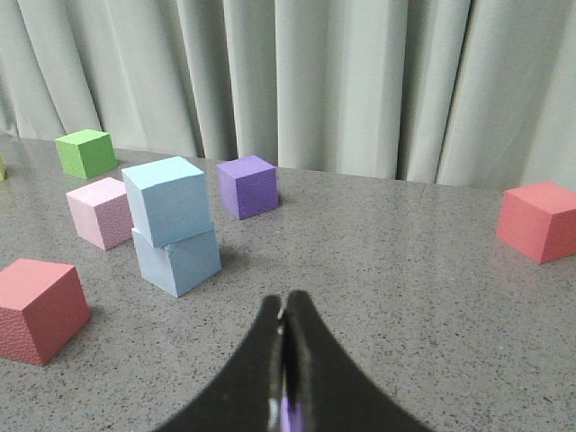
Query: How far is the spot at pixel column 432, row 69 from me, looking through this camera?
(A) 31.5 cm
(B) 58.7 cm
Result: B
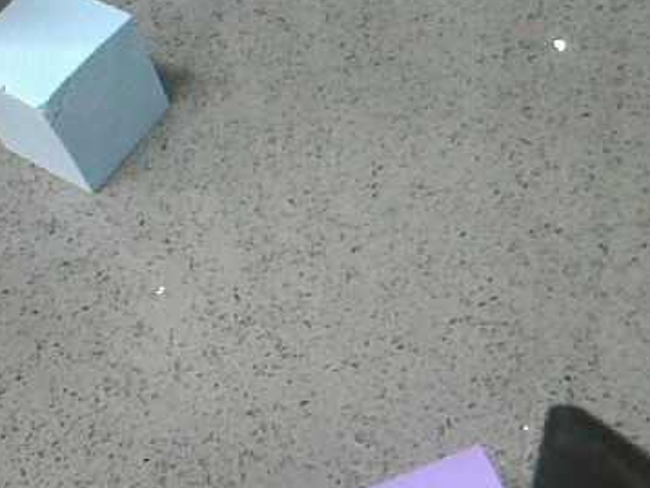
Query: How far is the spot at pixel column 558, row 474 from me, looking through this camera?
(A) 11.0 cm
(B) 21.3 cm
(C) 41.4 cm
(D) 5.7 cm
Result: A
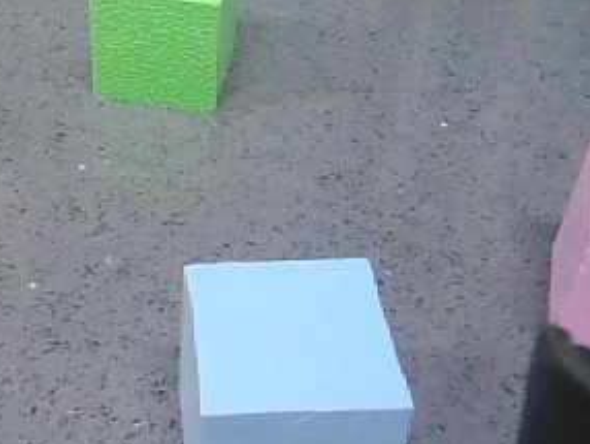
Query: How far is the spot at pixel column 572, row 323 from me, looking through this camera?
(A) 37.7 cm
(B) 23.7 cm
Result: A
